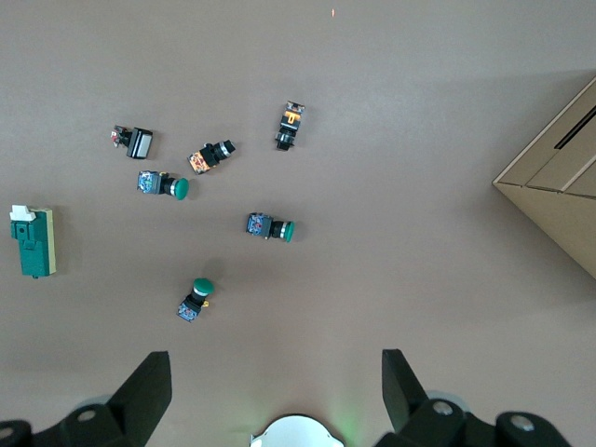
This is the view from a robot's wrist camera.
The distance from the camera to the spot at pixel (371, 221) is 25.1 inches.
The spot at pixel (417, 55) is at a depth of 22.8 inches.
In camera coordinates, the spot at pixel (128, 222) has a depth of 25.7 inches.
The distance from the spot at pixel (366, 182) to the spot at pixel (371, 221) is 2.7 inches.
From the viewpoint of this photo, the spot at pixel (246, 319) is 26.9 inches away.
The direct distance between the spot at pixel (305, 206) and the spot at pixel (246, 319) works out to 9.6 inches.
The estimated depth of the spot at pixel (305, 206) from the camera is 25.0 inches.
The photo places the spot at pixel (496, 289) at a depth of 25.7 inches.
